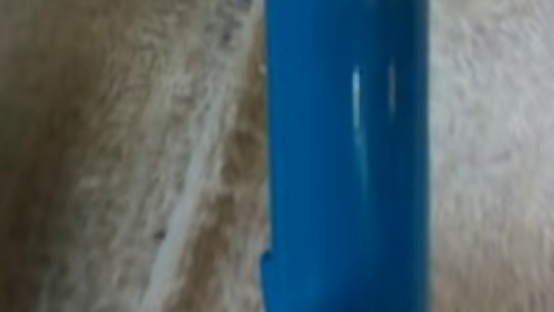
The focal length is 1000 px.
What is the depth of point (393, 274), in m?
0.093
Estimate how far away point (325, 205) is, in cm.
9.3
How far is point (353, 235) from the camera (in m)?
0.092
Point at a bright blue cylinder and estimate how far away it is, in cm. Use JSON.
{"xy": [347, 263], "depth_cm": 9.2}
